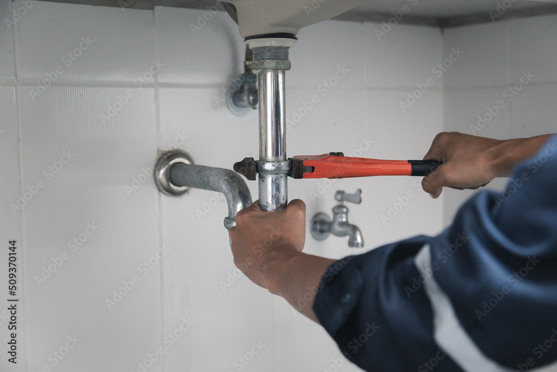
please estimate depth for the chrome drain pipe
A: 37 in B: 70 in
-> A
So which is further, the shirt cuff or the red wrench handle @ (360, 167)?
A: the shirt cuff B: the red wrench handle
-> B
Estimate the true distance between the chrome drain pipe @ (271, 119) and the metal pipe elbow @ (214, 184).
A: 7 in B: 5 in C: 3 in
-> B
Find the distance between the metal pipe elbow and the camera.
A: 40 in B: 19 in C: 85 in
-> A
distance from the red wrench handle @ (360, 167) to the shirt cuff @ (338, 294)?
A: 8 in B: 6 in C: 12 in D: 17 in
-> C
